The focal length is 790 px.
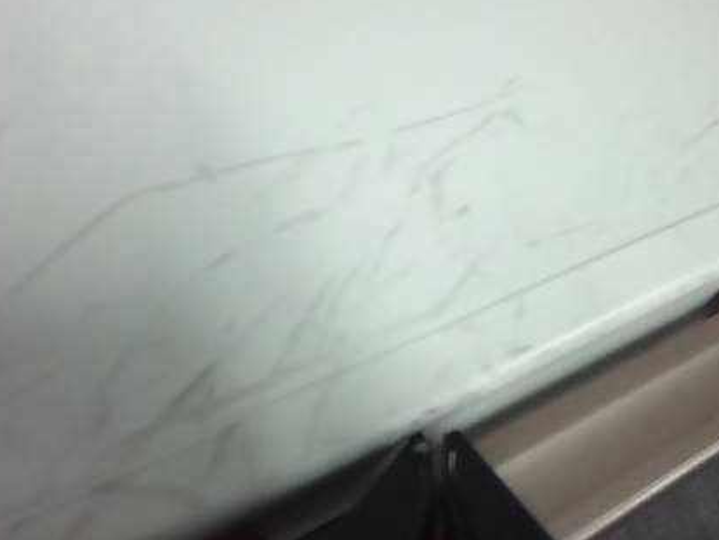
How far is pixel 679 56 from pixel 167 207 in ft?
0.411

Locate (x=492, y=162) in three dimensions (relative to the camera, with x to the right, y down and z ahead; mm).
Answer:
(26, -21, 155)

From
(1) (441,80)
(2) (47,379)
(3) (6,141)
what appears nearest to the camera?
(2) (47,379)

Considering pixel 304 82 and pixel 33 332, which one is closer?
pixel 33 332

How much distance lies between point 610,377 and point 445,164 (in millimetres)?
52

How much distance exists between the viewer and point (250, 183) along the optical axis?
0.143 m

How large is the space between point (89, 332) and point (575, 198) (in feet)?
0.299

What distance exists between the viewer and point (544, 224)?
0.485ft

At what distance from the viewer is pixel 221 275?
13.2cm

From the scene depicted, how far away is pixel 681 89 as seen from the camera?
6.97 inches

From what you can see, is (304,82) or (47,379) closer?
(47,379)

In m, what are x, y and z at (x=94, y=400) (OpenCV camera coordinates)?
(-0.038, 0.019, 0.118)

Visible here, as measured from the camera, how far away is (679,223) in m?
0.154

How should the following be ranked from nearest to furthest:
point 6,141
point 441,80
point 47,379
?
point 47,379
point 6,141
point 441,80

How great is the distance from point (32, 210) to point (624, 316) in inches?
4.04

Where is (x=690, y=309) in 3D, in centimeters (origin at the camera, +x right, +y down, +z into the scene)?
(6.9, 0.8, 15.9)

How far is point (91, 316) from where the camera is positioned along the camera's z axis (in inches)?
4.91

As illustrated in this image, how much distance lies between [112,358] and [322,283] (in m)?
0.034

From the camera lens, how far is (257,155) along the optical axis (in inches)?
5.79

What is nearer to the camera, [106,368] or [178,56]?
[106,368]

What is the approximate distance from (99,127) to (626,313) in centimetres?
10.0

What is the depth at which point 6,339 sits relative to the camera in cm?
12.1

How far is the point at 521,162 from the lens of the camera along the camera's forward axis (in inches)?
6.14
